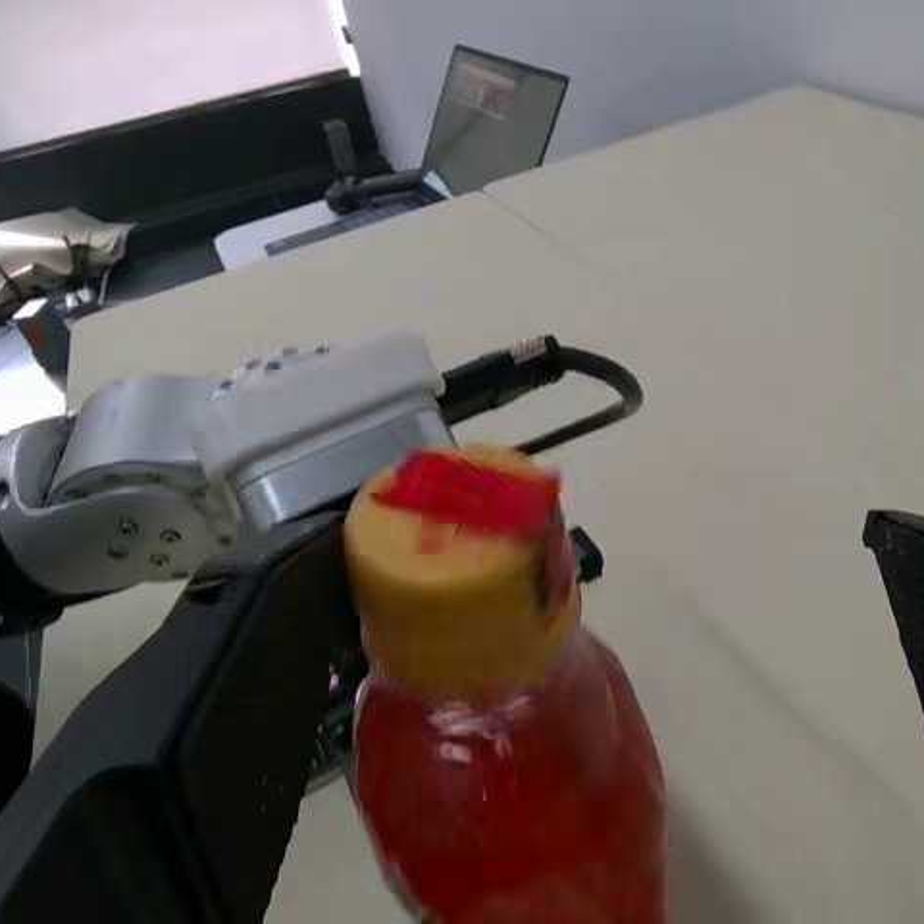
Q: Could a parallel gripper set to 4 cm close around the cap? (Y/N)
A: Y
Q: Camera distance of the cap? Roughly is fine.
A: 9 cm
